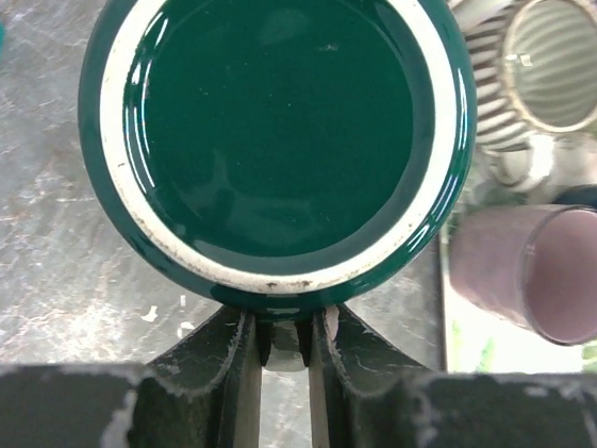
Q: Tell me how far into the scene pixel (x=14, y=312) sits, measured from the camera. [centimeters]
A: Its depth is about 27.5 centimeters.
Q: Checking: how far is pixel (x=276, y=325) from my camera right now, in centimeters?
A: 10.9 centimeters or so.
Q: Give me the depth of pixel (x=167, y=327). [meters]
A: It's roughly 0.304 meters from the lens.
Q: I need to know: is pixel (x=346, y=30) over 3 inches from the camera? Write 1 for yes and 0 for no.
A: 1
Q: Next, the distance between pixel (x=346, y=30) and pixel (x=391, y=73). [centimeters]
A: About 1.2 centimeters.
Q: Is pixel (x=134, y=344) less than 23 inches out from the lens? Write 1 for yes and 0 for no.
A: 1
